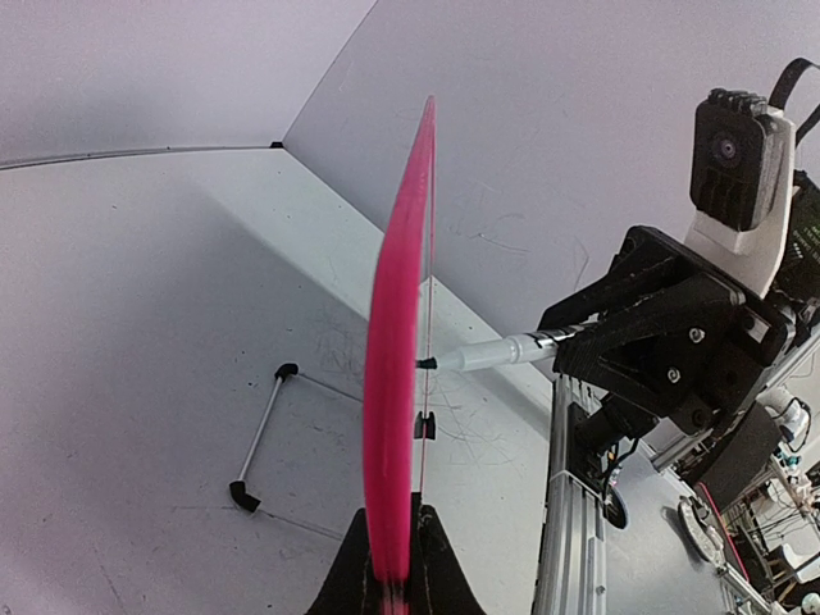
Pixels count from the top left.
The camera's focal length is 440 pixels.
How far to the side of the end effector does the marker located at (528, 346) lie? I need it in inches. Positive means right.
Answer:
1.7
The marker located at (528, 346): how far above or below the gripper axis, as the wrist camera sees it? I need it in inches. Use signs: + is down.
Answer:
-0.4
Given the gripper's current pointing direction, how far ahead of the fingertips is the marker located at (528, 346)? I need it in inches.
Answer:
2.4
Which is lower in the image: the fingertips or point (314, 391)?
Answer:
the fingertips
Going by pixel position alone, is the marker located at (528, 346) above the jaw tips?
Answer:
yes
